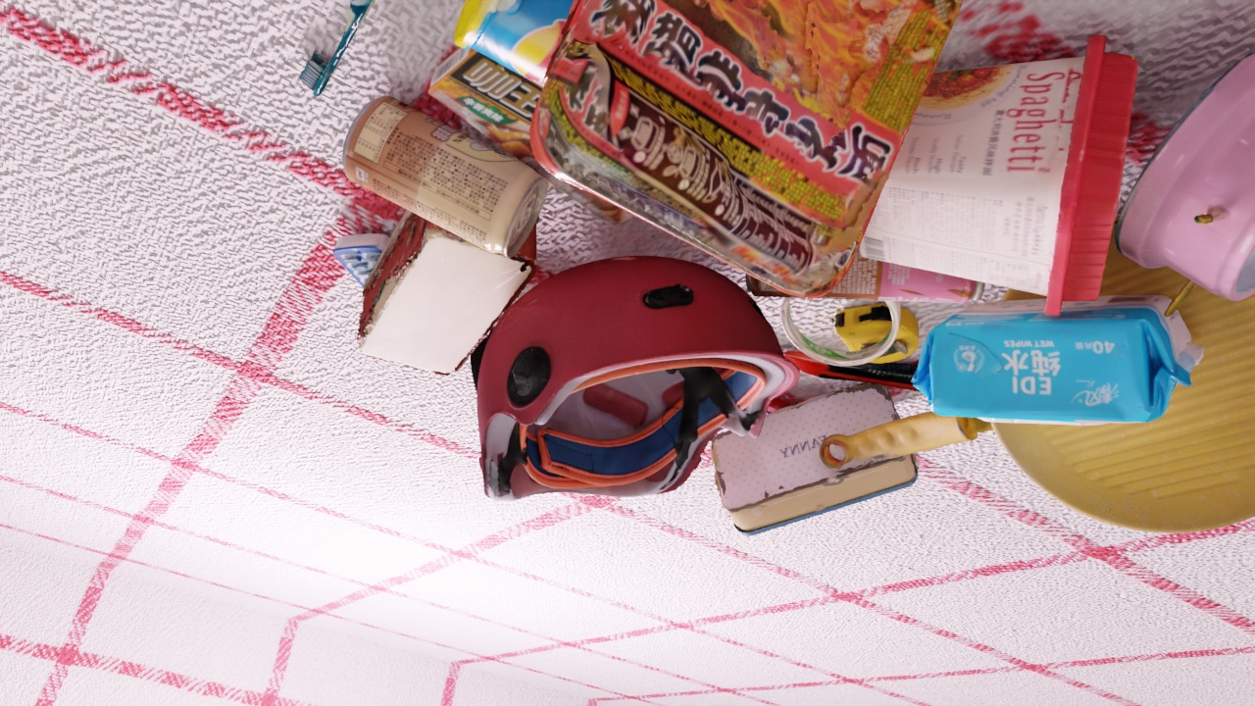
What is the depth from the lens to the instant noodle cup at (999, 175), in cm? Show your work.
Opposite edges: (1101, 35), (1022, 291)
True size parallel to the image plane ≈ 14.1 cm
Apparent size = √((1101 − 1022)² + (291 − 35)²) = 268 px
Focal length ≈ 900 px
Depth = focal length × true size ÷ apparent size = 900 × 14.1 ÷ 268 = 47.4 cm
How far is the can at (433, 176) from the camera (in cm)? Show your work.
Opposite edges: (350, 128), (537, 222)
True size parallel to the image plane ≈ 13.0 cm
Apparent size = √((537 − 350)² + (222 − 128)²) = 209 px
Depth = focal length × true size ÷ apparent size = 900 × 13.0 ÷ 209 = 56.0 cm
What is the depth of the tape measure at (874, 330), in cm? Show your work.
Opposite edges: (835, 330), (919, 330)
True size parallel to the image plane ≈ 6.4 cm
Apparent size = 919 − 835 = 84 px
Depth = focal length × true size ÷ apparent size = 900 × 6.4 ÷ 84 = 68.6 cm
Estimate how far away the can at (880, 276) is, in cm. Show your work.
Opposite edges: (746, 276), (984, 285)
True size parallel to the image plane ≈ 15.4 cm
Apparent size = √((984 − 746)² + (285 − 276)²) = 238 px
Depth = focal length × true size ÷ apparent size = 900 × 15.4 ÷ 238 = 58.2 cm
